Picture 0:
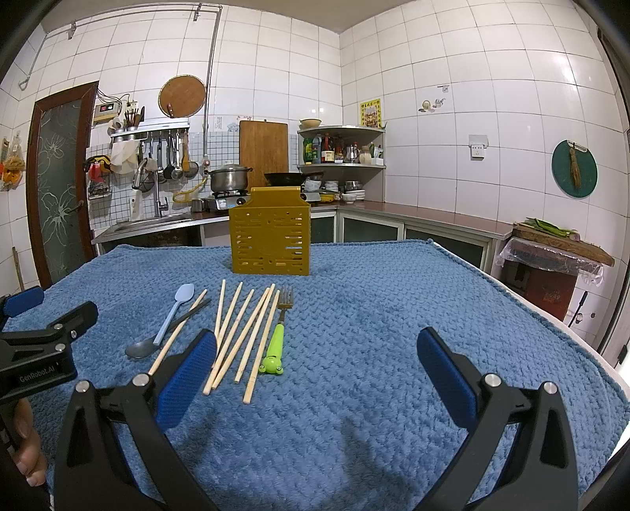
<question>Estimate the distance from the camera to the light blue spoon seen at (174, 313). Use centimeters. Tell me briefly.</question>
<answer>It's roughly 29.0 cm from the lens.</answer>
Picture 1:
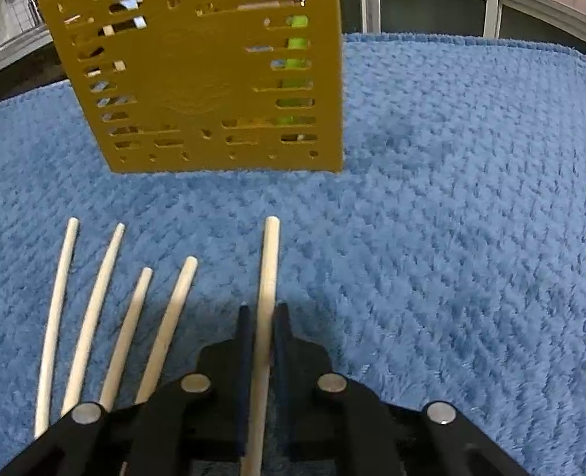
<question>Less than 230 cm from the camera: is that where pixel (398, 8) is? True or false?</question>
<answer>True</answer>
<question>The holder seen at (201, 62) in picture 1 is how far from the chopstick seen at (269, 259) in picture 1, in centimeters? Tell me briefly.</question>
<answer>I get 9.9 cm.</answer>
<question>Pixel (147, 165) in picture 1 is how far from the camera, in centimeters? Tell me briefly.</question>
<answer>Approximately 20.4 cm.</answer>
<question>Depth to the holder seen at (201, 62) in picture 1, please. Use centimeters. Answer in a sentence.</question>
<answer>The holder seen at (201, 62) in picture 1 sits about 15.2 cm away.</answer>
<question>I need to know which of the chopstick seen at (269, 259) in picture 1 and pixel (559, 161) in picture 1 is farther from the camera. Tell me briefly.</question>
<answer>Pixel (559, 161) in picture 1 is further away.</answer>
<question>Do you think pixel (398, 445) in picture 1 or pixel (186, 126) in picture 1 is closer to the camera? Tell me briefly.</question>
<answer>I'd say pixel (398, 445) in picture 1.</answer>
